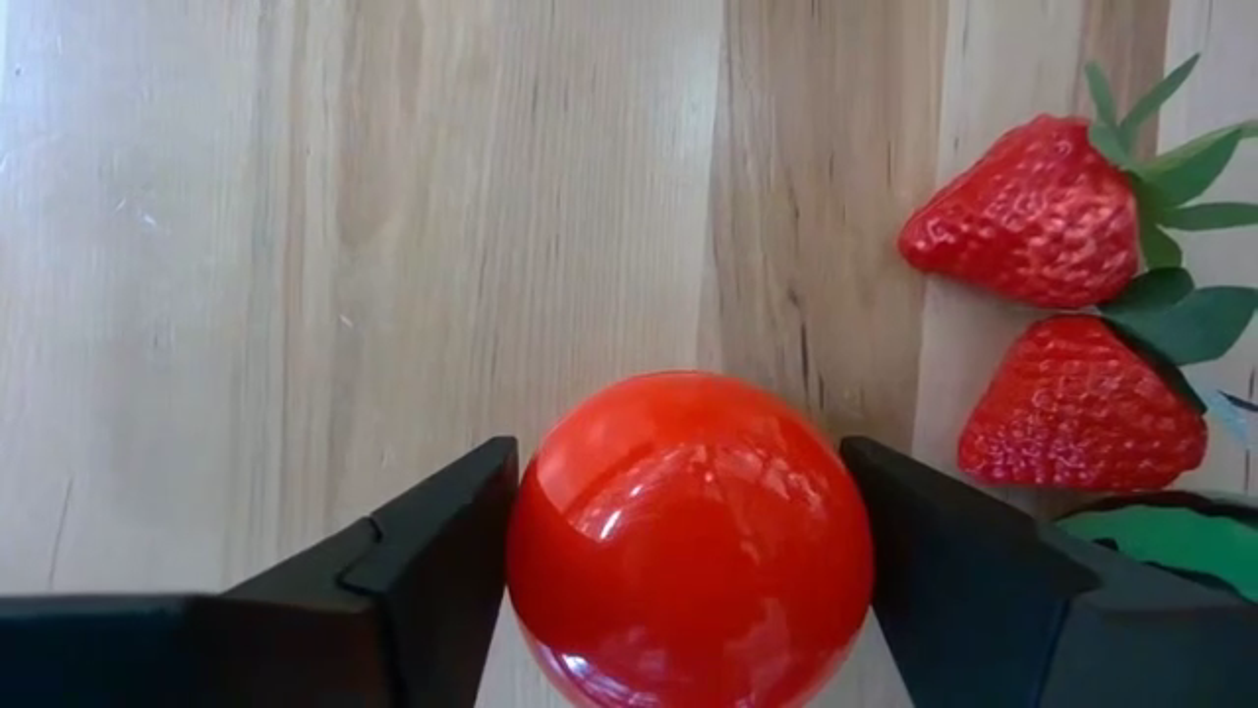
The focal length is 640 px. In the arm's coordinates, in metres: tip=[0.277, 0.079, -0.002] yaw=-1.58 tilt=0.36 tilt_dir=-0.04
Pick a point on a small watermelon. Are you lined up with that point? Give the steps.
Small watermelon: pixel (1186, 531)
Spot straight below the gripper: (692, 471)
Offset right in the picture ≈ 0.070 m
Offset up in the picture ≈ -0.006 m
Picture right, in the arm's axes = (cos(yaw), sin(yaw)) = (cos(-1.58), sin(-1.58)) = (-0.009, -1.000)
Picture up, in the arm's axes = (-sin(yaw), cos(yaw)) = (1.000, -0.009)
Move = offset right · picture right + offset up · picture up = 0.070 · (-0.009, -1.000) + (-0.006) · (1.000, -0.009) = (-0.007, -0.070) m
Target = tip + move = (0.277, 0.079) + (-0.007, -0.070) = (0.270, 0.009) m
Distance to move = √((-0.007)² + (-0.070)²) = 0.070 m
Lined up (within 0.02 m)? 0.070 ≥ 0.02, so no
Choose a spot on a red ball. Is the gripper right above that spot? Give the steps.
Red ball: pixel (692, 551)
Spot straight below the gripper: (692, 471)
Offset right in the picture ≈ -0.003 m
Offset up in the picture ≈ -0.006 m
Picture right, in the arm's axes = (cos(yaw), sin(yaw)) = (cos(-1.58), sin(-1.58)) = (-0.009, -1.000)
Picture up, in the arm's axes = (-sin(yaw), cos(yaw)) = (1.000, -0.009)
Move = offset right · picture right + offset up · picture up = -0.003 · (-0.009, -1.000) + (-0.006) · (1.000, -0.009) = (-0.006, 0.003) m
Target = tip + move = (0.277, 0.079) + (-0.006, 0.003) = (0.271, 0.082) m
Distance to move = √((-0.006)² + 0.003²) = 0.007 m
Lined up (within 0.02 m)? 0.007 < 0.02, so yes
